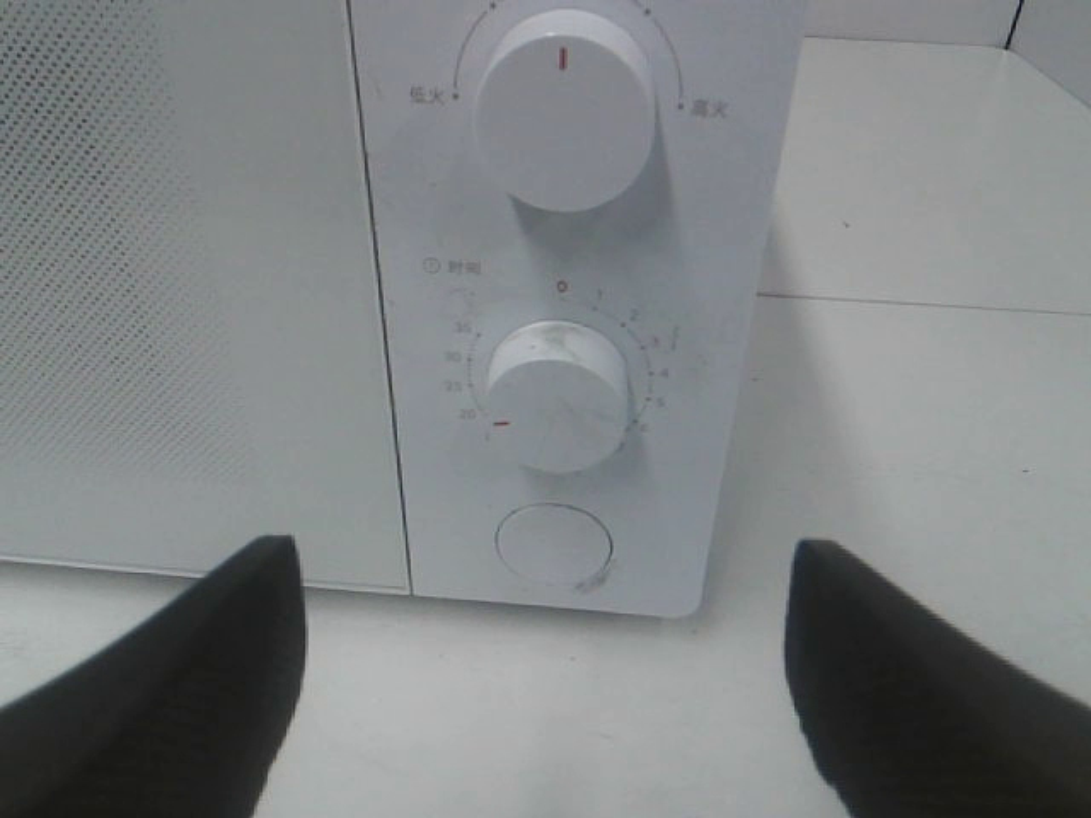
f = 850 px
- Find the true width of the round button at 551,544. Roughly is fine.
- 35 millimetres
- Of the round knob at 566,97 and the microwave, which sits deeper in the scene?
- the microwave
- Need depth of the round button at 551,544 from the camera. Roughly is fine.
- 262 millimetres
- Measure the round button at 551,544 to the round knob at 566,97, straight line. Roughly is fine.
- 142 millimetres
